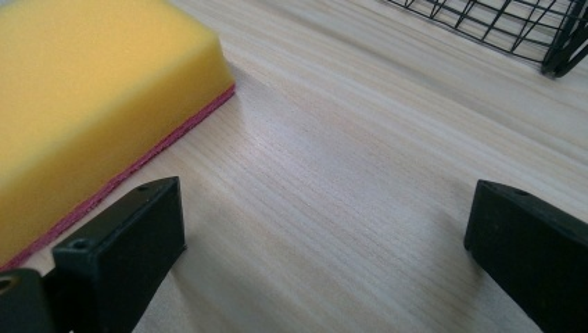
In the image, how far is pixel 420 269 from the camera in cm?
9.5

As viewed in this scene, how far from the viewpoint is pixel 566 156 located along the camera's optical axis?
11.2 cm

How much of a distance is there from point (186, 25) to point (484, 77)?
4.86 inches

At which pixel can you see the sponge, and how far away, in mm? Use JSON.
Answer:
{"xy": [90, 97], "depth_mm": 90}

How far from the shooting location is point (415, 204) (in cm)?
10.4

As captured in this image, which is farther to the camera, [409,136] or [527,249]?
[409,136]

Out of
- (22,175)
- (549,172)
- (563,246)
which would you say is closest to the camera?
(563,246)

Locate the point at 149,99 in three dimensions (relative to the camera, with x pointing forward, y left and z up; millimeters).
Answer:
(95, 46, 22)

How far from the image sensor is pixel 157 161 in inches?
4.41

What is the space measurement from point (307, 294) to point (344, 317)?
0.013 metres

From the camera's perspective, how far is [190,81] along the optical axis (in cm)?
10.4

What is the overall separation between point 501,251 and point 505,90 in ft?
0.277

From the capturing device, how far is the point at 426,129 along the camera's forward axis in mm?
118

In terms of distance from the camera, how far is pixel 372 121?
0.393 ft

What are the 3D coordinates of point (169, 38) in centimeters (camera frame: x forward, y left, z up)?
(10.1, 4.1, 4.3)

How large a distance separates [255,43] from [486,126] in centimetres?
10.5

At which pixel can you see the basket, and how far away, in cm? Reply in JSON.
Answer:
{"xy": [555, 42], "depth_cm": 13.6}

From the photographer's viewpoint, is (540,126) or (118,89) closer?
(118,89)

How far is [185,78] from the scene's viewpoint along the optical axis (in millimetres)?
101
